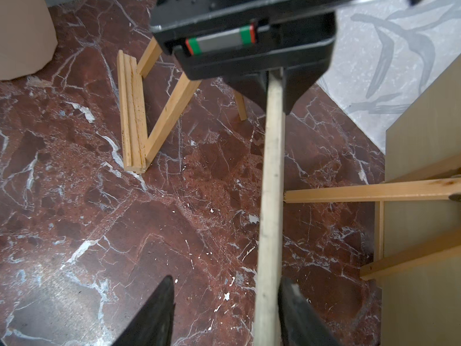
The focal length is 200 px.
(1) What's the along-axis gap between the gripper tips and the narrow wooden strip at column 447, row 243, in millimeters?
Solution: 100 millimetres.
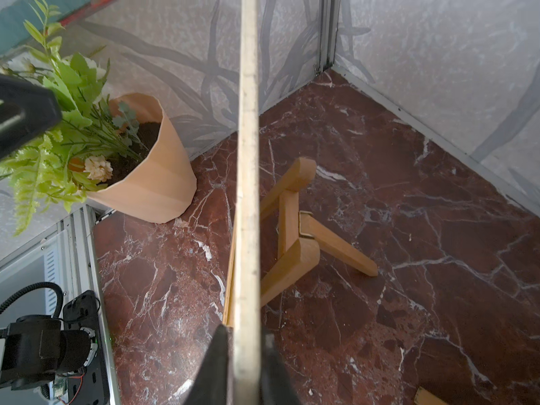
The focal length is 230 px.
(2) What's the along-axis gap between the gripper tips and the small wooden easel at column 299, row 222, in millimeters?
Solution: 119 millimetres.
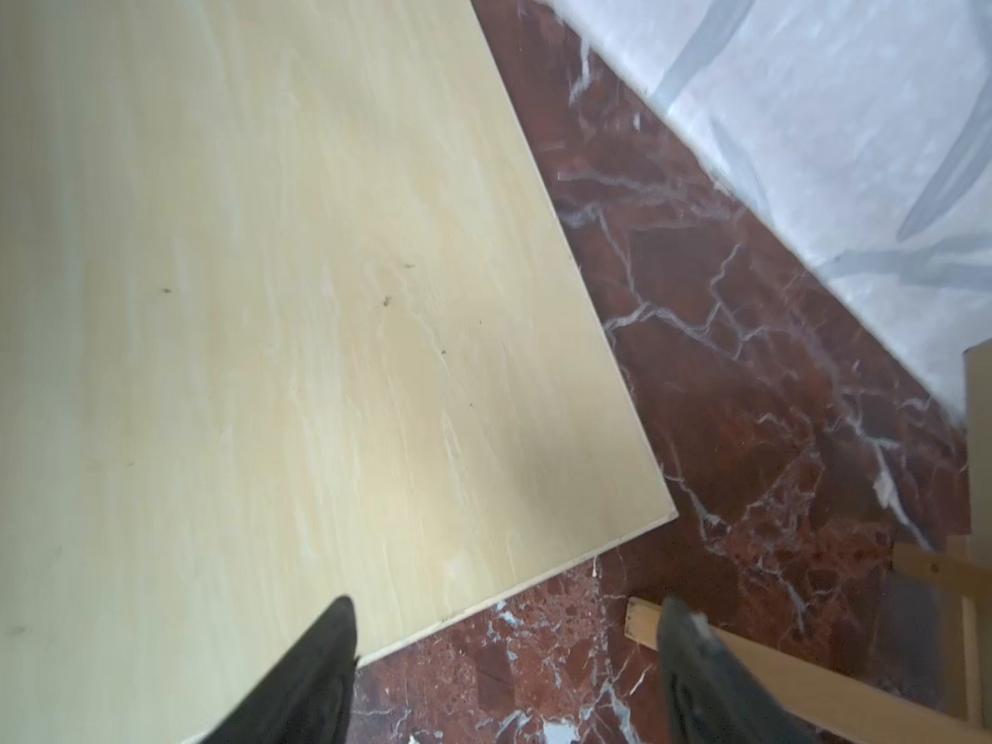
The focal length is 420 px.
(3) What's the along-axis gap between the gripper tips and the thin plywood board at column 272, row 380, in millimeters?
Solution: 112 millimetres.
